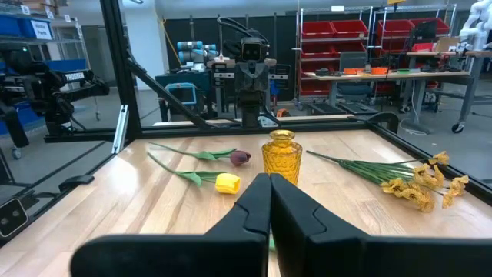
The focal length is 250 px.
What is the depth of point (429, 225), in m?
0.348
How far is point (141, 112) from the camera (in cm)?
394.3
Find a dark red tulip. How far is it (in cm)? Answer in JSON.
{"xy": [240, 156], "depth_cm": 54.0}
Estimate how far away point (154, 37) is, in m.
4.440
